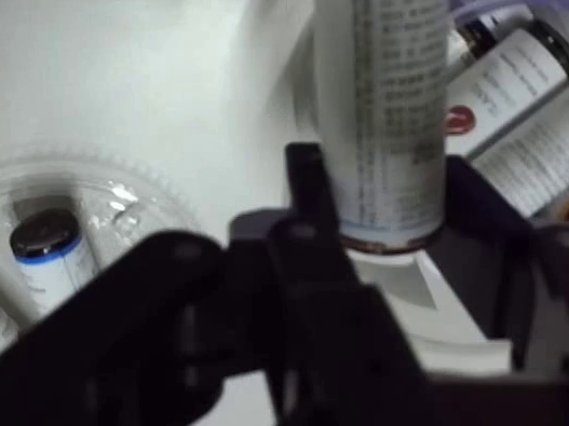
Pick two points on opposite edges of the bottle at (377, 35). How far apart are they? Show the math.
Actual size ~ 2.6 cm
Endpoints: (312, 35), (449, 37)
Apparent size = sqrt((449 - 312)**2 + (37 - 35)**2) = 137 px
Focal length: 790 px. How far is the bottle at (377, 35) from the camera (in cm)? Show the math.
Distance from the camera = focal length * actual size / apparent size = 790 * 2.6 / 137 = 15.0 cm
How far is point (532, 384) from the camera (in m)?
0.096
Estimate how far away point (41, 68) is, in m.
0.261
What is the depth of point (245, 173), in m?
0.289
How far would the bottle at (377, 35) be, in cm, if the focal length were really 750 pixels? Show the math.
Distance from the camera = focal length * actual size / apparent size = 750 * 2.6 / 137 = 14.2 cm
